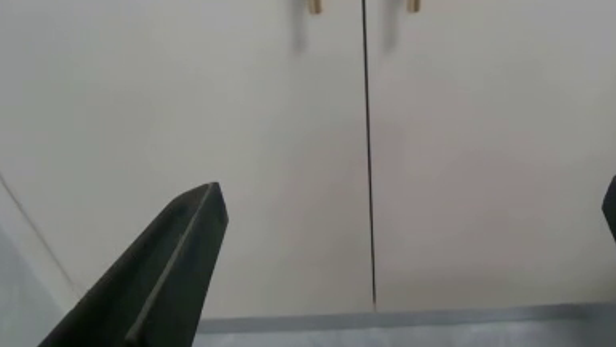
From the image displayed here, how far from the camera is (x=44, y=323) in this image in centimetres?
72.9

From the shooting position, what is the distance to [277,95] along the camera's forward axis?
533 millimetres

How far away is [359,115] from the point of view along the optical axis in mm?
545

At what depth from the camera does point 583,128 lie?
53.6 cm

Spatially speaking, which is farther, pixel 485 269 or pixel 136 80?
pixel 485 269

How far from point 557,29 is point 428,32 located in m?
0.12

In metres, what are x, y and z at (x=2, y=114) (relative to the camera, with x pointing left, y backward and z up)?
(0.297, -0.559, 0.056)

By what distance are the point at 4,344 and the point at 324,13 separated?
54.3cm

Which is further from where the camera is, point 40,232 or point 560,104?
point 40,232

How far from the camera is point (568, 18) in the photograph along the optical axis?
46.1cm

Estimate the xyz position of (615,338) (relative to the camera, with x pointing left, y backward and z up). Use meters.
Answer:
(-0.524, -0.801, -0.280)

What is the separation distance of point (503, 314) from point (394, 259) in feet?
1.00

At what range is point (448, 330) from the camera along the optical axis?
34.05 inches

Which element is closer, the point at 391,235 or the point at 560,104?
the point at 560,104

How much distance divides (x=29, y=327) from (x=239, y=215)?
317 mm

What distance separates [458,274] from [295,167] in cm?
29.6

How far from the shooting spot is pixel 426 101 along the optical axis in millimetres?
529

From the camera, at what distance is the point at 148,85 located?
533 mm

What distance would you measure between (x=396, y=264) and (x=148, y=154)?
13.49 inches

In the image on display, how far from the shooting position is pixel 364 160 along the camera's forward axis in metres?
0.58

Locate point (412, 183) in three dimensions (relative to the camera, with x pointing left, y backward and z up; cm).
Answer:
(-12.3, -60.1, -1.1)
